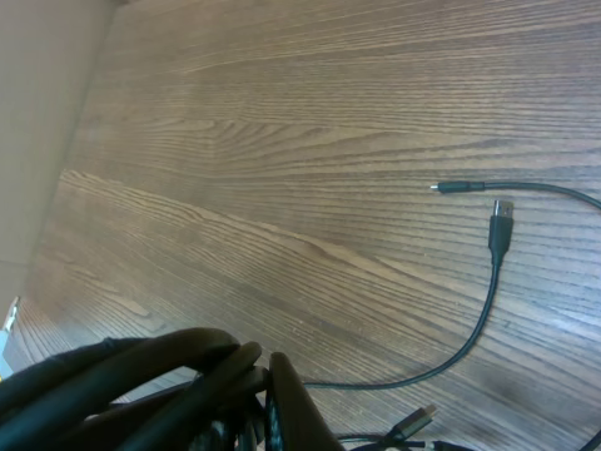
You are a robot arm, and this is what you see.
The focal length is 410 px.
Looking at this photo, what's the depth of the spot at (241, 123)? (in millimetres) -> 531 mm
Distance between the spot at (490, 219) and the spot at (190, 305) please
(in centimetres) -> 35.3 cm
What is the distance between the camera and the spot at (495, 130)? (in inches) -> 13.7 in
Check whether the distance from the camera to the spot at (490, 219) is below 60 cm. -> yes
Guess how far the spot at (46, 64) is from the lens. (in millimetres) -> 784 mm
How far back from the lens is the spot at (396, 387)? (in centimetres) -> 34.6 cm
